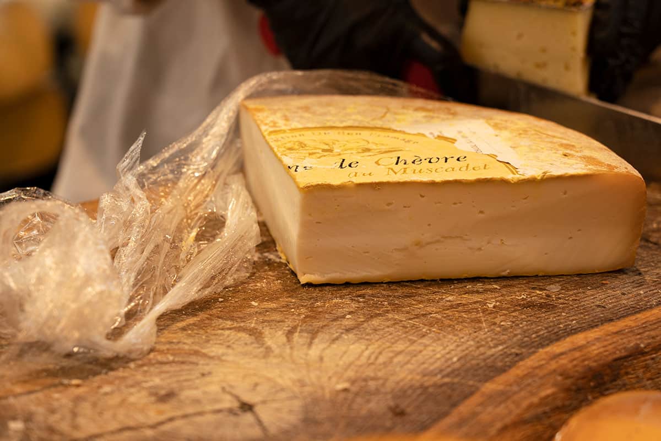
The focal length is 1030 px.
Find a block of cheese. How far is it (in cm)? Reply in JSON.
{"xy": [435, 191], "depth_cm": 48.5}
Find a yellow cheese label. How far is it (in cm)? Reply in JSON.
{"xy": [376, 156], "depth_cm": 50.5}
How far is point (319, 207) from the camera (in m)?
0.481
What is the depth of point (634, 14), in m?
0.624
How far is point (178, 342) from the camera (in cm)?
44.4
